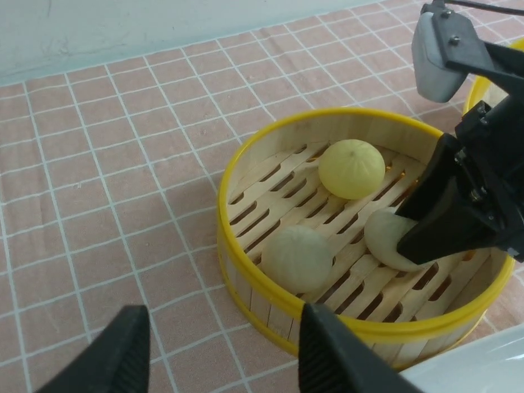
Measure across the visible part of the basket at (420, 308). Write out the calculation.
Real span ≈ 22.6 cm
Opposite edges: (282, 119), (418, 360)
Apparent span = √((418 − 282)² + (360 − 119)²) = 277 px
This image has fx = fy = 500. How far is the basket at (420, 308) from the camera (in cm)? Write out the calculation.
Distance from the camera = focal length × real span / apparent span = 500 × 22.6 / 277 = 40.8 cm
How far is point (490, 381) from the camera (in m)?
0.359
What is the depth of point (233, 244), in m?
0.370
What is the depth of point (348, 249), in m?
0.411
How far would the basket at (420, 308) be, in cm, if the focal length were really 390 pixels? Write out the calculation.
Distance from the camera = focal length × real span / apparent span = 390 × 22.6 / 277 = 31.8 cm
